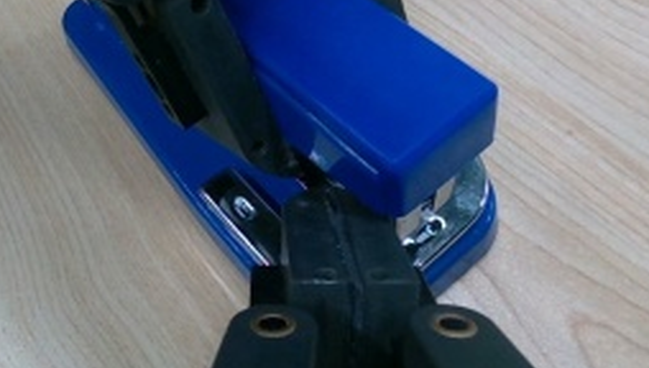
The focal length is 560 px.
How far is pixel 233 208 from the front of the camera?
0.403 feet

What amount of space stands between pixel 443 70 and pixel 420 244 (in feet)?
0.139

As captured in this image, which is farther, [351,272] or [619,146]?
[619,146]

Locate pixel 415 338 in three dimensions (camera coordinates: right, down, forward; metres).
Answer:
(0.010, 0.018, 0.064)

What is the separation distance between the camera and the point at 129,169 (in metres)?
0.147

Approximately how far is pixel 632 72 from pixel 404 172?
11.2 cm

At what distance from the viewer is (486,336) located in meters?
0.065

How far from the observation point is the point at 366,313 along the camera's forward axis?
0.071 meters

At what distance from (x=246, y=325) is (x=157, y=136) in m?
0.089

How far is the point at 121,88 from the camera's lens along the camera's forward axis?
150 mm

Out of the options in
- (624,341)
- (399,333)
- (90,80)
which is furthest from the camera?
(90,80)

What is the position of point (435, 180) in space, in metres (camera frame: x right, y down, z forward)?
(0.015, 0.000, 0.078)

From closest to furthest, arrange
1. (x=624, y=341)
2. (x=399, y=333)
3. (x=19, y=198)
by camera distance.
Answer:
(x=399, y=333), (x=624, y=341), (x=19, y=198)

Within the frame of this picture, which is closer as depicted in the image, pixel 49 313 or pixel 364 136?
pixel 364 136

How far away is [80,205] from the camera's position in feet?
0.465

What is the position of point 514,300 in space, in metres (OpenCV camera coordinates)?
(0.042, 0.026, 0.127)

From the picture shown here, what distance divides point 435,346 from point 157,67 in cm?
6.2

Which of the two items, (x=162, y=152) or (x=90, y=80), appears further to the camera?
(x=90, y=80)

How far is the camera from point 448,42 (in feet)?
0.552

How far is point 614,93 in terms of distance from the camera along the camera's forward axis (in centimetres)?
15.6

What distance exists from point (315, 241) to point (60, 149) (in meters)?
0.105

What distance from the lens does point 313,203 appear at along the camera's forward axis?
0.281 feet
